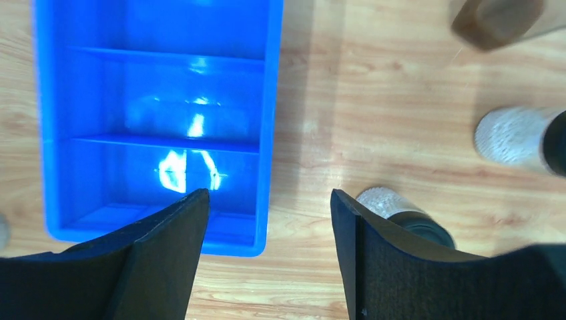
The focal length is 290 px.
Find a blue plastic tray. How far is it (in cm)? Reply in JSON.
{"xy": [272, 120], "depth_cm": 23.9}
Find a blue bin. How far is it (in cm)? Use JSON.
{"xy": [160, 87], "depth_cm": 31.6}
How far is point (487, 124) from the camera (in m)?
0.30
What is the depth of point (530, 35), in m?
0.27
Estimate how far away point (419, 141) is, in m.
0.33
